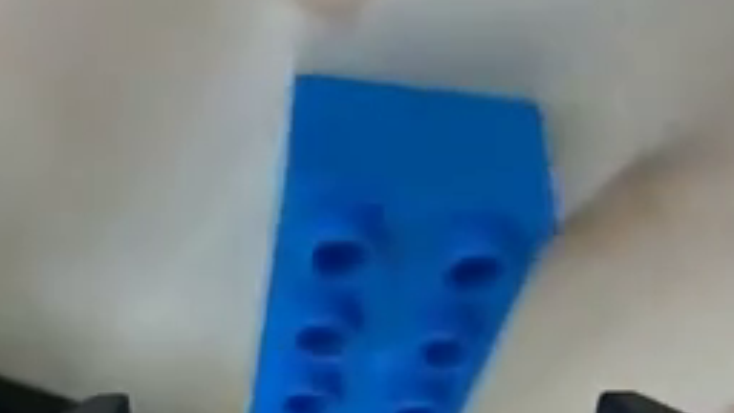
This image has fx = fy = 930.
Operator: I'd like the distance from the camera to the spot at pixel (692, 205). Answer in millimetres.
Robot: Approx. 140 mm.
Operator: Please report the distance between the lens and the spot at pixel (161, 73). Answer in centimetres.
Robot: Approx. 12.1 cm.
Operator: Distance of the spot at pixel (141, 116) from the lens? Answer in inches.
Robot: Approx. 5.0 in.
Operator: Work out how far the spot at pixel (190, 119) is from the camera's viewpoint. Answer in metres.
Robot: Approx. 0.127 m.
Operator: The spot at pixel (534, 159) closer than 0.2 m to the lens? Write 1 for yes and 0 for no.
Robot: 1
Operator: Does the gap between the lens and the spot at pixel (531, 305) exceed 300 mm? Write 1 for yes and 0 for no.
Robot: 0
